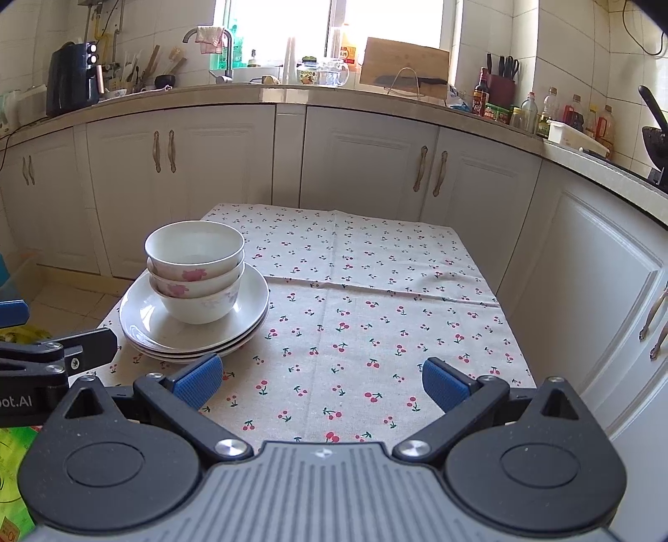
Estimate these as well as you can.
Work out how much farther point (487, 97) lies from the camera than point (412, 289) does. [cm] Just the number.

51.6

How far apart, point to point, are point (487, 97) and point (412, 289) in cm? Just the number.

108.1

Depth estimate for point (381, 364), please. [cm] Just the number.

33.3

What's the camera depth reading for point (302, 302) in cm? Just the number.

41.3

